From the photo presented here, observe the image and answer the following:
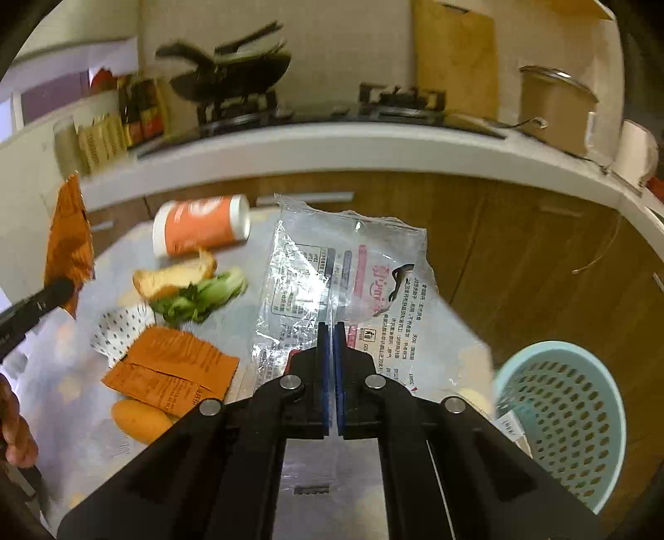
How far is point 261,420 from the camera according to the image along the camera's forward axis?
0.060 m

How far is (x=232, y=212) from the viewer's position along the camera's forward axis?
266mm

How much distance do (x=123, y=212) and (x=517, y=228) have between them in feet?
2.504

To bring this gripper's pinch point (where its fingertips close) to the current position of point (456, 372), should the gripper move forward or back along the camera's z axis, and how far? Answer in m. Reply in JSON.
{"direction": "forward", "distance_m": 0.046}

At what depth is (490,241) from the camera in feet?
1.352

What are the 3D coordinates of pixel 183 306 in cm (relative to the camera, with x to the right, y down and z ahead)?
(-13.3, 3.2, 20.2)

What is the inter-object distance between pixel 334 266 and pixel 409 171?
26.5 centimetres

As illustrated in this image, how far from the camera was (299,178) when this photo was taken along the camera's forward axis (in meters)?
0.344

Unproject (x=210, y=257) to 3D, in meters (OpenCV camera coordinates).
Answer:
(-0.122, -0.014, 0.238)

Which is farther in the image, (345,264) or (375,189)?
(375,189)

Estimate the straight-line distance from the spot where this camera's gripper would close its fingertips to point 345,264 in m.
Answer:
0.041

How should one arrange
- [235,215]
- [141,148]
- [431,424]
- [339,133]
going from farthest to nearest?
[141,148] → [339,133] → [235,215] → [431,424]

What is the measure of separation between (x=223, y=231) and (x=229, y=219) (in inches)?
0.60

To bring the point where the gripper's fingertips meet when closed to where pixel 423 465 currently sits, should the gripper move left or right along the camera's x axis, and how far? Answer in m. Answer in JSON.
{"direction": "right", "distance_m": 0.020}

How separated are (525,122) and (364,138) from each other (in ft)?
1.940

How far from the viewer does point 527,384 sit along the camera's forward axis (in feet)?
0.856

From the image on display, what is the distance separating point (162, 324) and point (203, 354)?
0.082 meters

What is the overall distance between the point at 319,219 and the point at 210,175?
0.269 metres

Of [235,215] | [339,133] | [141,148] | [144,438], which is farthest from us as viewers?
[141,148]

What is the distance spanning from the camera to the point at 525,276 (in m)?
0.470

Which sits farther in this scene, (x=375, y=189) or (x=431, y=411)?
(x=375, y=189)

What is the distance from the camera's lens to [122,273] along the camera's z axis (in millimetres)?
267

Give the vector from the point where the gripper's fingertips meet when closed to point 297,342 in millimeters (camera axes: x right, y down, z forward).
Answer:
(-18, 0, -3)

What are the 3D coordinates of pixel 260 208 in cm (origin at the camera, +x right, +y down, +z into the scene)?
(-10.3, -9.0, 35.5)

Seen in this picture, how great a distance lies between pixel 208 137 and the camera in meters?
0.366

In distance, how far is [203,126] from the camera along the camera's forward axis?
1.583 feet

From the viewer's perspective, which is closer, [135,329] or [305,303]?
[305,303]
